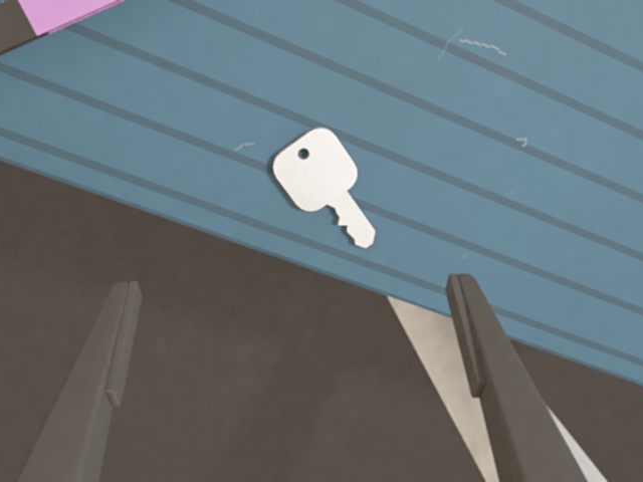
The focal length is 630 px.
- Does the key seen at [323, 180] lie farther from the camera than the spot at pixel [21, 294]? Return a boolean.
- false
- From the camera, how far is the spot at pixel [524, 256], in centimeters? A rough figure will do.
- 23 centimeters, roughly.
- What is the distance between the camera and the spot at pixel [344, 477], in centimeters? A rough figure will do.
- It's about 142 centimeters away.
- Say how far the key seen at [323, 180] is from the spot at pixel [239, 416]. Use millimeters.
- approx 1199 millimeters
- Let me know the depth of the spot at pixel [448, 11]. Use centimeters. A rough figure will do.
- Estimated at 19 centimeters.
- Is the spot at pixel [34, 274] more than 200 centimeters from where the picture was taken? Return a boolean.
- false
